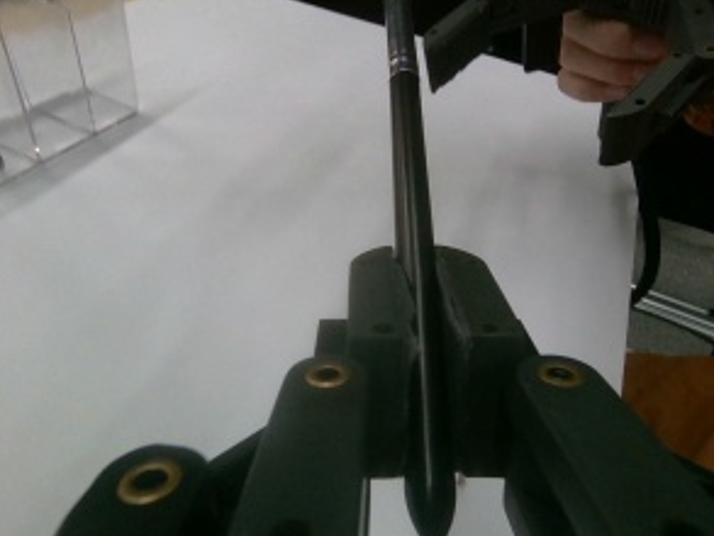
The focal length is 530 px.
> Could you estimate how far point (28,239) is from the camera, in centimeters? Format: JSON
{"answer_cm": 26.8}
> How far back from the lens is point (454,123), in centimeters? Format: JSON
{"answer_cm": 42.2}
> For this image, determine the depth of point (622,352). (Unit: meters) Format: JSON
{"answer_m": 0.266}
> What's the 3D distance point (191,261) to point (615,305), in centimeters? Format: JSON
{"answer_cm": 23.1}
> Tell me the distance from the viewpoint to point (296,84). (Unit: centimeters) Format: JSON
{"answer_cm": 43.4}
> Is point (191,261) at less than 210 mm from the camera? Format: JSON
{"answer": false}
